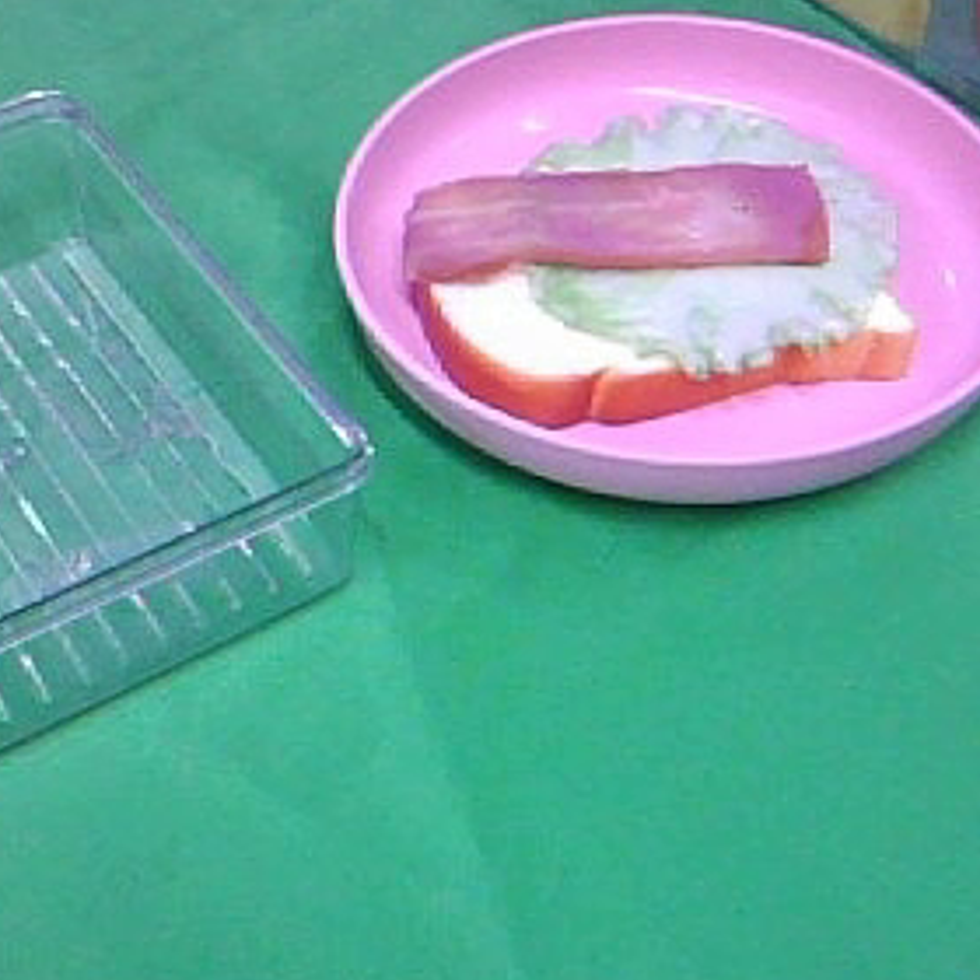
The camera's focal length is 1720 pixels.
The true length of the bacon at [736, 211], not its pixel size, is 126 millimetres.
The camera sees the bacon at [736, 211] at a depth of 516 millimetres.
